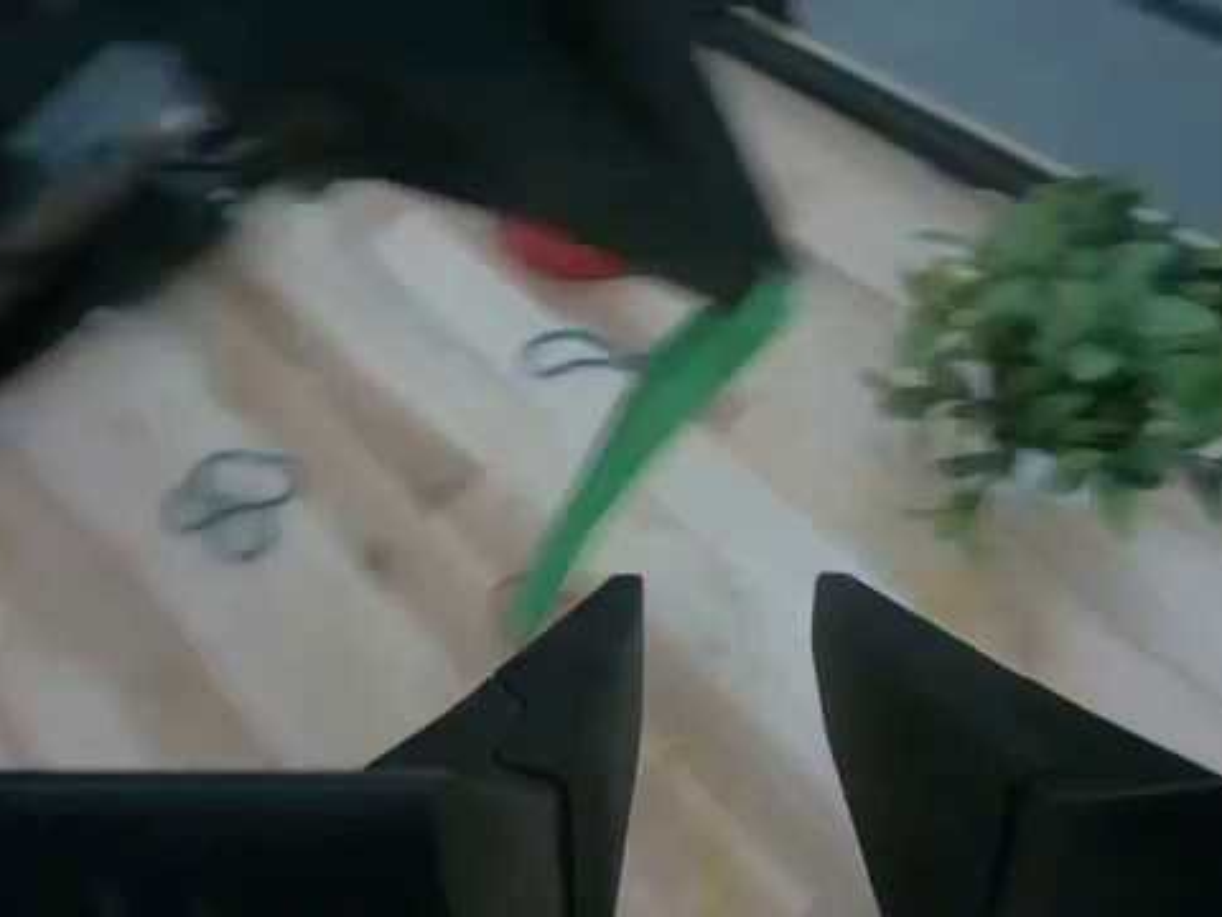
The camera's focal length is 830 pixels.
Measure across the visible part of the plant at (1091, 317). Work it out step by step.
True size ≈ 13.1 cm
Edges: (1083, 178), (1104, 521)
Size in the image = √((1104 - 1083)² + (521 - 178)²) = 344 px
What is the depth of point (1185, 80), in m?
1.61
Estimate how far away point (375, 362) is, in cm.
49.8
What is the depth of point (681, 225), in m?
0.12
